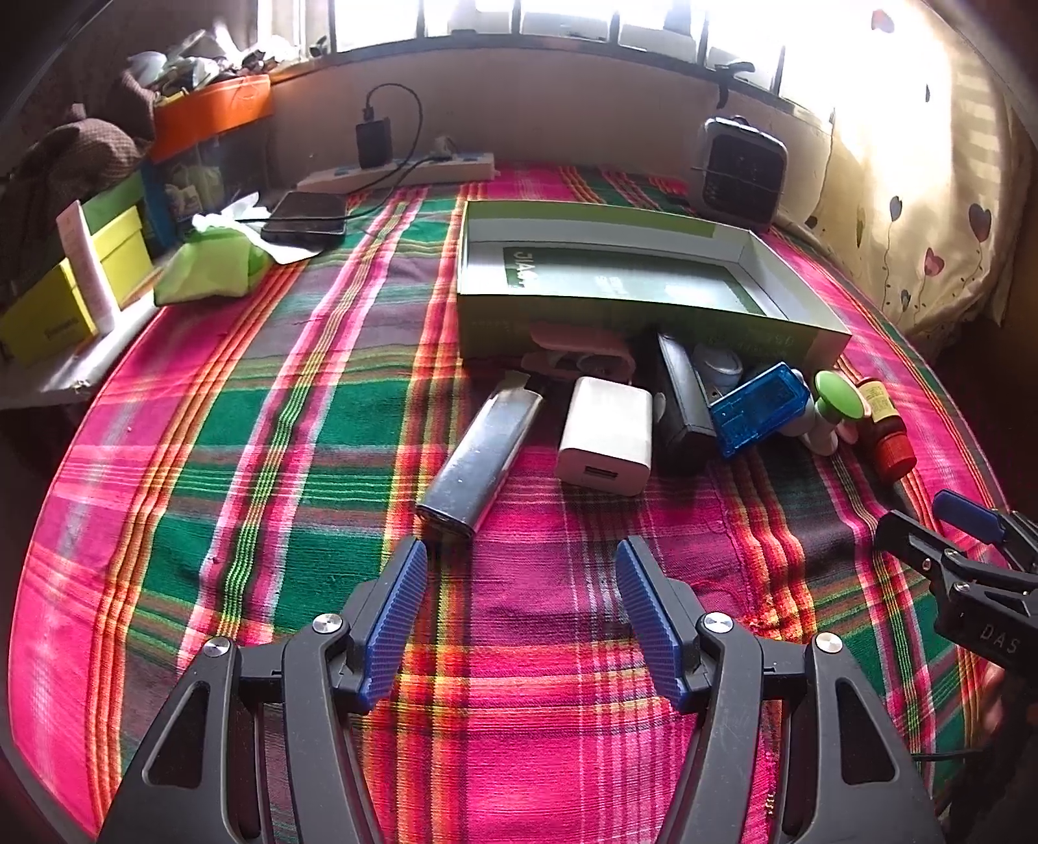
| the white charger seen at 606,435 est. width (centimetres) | 3.2 |
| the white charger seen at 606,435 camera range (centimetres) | 13.8 |
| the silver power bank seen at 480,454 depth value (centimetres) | 14.3 |
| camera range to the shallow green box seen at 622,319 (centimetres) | 17.2 |
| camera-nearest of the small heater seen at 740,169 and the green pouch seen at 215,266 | green pouch |
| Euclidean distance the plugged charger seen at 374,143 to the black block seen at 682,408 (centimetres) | 49.3 |
